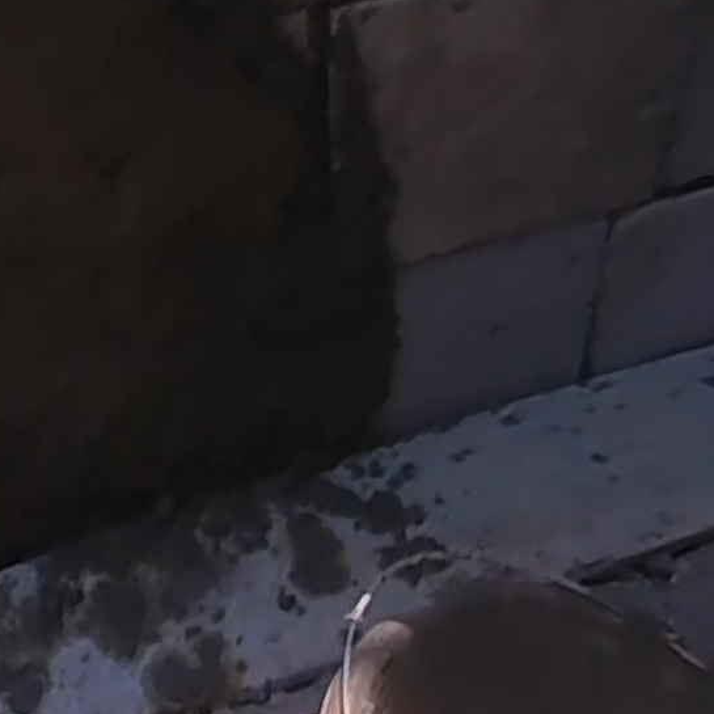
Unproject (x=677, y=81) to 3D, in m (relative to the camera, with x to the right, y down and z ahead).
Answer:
(0.229, -0.196, 0.757)

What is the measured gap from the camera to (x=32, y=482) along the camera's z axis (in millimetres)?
720

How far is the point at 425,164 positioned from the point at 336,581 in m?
0.311

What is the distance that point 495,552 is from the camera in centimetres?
77.5

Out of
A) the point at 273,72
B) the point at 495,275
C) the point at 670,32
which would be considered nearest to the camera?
the point at 273,72

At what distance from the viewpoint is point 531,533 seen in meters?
0.786

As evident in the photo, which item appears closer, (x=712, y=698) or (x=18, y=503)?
(x=712, y=698)

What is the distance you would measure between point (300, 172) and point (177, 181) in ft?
0.277

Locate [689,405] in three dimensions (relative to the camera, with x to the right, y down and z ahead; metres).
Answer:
(0.281, 0.044, 0.874)

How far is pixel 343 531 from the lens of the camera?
0.779m

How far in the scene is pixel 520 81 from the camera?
0.692m

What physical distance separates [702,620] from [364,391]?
30.4 centimetres

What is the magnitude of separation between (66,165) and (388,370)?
13.03 inches

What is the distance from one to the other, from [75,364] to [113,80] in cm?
20.5

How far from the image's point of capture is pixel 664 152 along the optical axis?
793 millimetres

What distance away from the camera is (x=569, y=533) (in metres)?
0.788

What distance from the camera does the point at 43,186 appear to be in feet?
1.867

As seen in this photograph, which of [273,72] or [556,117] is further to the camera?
[556,117]

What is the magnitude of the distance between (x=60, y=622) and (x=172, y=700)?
0.105 m

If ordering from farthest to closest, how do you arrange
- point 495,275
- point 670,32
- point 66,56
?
point 495,275, point 670,32, point 66,56

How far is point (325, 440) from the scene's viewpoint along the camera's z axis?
0.817 meters

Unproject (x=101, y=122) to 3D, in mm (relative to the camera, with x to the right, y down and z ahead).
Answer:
(-146, -133, 562)
